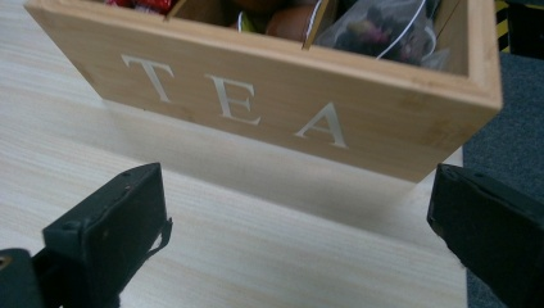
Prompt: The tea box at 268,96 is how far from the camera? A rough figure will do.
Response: It's roughly 14cm from the lens.

